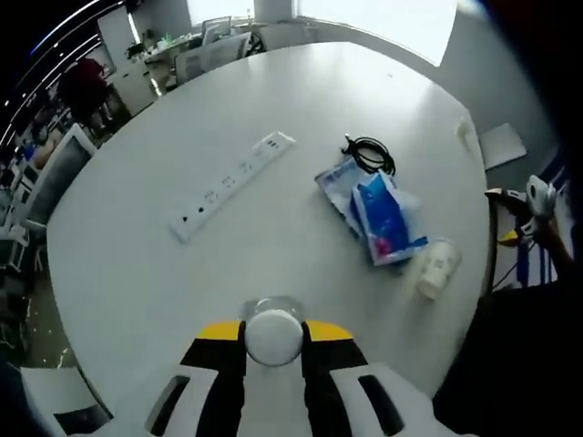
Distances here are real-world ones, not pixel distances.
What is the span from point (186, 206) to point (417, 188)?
0.478 metres

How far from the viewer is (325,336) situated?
87 millimetres

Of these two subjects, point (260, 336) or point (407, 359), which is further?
point (407, 359)

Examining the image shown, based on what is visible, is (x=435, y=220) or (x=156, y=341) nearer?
(x=156, y=341)

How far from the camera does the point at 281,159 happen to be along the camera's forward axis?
0.365 metres

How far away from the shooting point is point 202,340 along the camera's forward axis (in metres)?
0.081

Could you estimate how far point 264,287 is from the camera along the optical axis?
0.289m

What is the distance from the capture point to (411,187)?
0.335 m

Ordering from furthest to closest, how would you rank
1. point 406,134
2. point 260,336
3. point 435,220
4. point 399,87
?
point 399,87
point 406,134
point 435,220
point 260,336

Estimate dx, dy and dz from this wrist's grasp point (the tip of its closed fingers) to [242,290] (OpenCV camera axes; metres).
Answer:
(-0.062, 0.043, 0.164)

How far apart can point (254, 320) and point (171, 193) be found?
367 mm

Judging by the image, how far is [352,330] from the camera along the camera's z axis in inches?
10.14

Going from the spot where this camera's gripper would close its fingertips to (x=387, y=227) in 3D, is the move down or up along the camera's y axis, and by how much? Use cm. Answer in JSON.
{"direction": "up", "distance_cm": 5.6}

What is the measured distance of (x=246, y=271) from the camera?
29.8 cm

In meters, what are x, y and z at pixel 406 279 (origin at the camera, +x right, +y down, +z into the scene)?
(0.211, 0.083, 0.277)

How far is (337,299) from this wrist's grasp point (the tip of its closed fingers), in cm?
18.3

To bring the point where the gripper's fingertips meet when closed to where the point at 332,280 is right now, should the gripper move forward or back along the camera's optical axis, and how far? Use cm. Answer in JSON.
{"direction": "forward", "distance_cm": 16.2}

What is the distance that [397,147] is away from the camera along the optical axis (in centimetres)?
37.4

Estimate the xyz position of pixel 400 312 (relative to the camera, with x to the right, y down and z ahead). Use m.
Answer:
(0.194, 0.136, 0.259)

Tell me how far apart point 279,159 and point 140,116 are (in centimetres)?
64.5

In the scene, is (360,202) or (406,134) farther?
(406,134)

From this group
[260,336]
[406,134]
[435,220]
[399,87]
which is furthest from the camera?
[399,87]

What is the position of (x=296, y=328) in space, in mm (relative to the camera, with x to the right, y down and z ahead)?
(7, 51, 93)

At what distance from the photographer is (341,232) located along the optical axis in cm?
31.1

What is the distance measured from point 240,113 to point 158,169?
0.828ft

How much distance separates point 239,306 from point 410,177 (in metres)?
0.422

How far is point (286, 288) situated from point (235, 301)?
0.273 ft
